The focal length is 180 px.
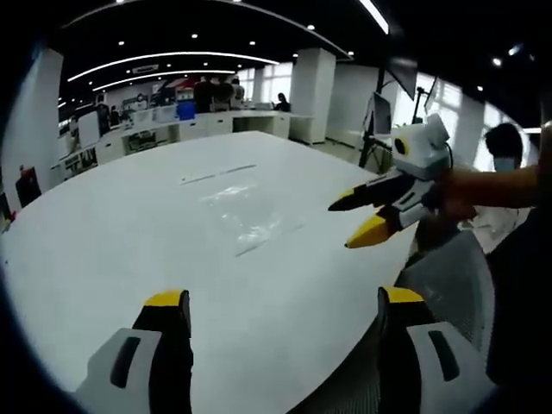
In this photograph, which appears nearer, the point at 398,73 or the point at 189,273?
the point at 189,273

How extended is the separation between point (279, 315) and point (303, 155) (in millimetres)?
748

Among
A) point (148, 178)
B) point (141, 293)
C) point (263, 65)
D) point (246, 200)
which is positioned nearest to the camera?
point (141, 293)

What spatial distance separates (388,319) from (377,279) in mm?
261

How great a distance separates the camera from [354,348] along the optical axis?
0.181 metres

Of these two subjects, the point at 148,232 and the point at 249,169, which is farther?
the point at 249,169

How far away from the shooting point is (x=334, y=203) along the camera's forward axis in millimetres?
264

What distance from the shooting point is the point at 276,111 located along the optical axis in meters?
3.554

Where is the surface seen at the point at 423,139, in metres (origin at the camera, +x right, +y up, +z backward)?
(0.171, 0.083, -0.156)

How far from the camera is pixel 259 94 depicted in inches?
208.21

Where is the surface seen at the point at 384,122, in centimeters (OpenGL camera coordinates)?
(60.0, 49.5, -85.0)

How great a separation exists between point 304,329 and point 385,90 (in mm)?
4743

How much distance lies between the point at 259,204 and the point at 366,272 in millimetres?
291

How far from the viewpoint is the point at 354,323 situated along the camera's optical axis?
0.213 meters

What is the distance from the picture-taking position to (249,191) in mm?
502

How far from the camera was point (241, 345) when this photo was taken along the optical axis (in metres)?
0.179

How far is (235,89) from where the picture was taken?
3605 mm
